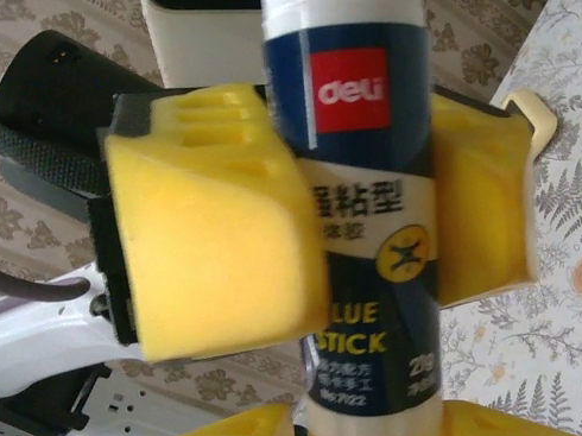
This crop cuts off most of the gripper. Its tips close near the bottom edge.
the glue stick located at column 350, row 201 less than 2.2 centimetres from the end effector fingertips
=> no
